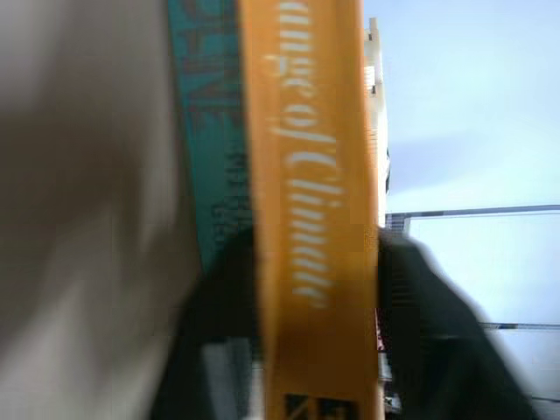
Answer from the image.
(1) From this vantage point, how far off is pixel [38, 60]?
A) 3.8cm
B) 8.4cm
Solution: B)
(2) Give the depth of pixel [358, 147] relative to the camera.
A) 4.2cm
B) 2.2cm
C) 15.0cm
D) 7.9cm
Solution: D)
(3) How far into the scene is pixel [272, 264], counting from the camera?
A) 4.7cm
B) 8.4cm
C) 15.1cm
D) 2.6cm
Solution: B)
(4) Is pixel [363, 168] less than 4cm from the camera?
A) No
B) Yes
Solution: A)
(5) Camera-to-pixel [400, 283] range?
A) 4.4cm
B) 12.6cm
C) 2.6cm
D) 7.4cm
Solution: D)
